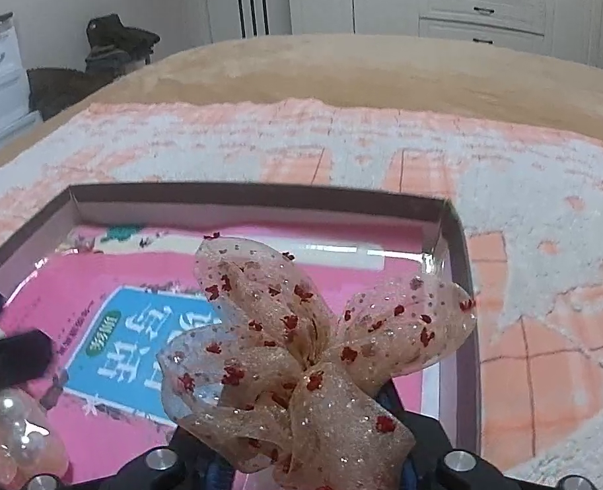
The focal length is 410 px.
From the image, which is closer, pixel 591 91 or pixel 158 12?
pixel 591 91

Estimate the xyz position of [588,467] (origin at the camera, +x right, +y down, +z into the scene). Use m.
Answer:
(0.126, 0.094, 0.124)

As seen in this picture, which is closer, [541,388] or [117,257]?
[541,388]

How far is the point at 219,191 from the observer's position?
11.06 inches

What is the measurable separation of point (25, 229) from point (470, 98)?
24.74 inches

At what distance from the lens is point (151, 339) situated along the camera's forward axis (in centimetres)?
20.5

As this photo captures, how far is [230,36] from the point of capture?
2.994m

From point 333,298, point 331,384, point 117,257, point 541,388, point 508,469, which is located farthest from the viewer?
point 117,257

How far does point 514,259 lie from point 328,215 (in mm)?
128

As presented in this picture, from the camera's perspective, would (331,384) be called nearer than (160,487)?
No

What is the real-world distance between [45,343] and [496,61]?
118.5cm

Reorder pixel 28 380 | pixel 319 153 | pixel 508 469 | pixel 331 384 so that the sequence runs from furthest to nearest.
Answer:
1. pixel 319 153
2. pixel 508 469
3. pixel 28 380
4. pixel 331 384

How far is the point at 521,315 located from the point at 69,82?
1774mm

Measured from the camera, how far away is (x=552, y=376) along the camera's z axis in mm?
167

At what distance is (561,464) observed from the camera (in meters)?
0.129

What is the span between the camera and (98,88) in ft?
4.864

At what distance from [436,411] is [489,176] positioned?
0.242 meters

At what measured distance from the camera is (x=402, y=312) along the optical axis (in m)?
0.117

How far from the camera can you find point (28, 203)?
37.0 cm

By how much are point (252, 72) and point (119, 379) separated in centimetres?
76.9

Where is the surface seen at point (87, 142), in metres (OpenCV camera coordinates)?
(-0.308, -0.155, 0.517)

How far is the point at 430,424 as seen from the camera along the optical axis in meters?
0.087

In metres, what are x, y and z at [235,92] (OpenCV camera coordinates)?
(-0.112, -0.260, 0.651)
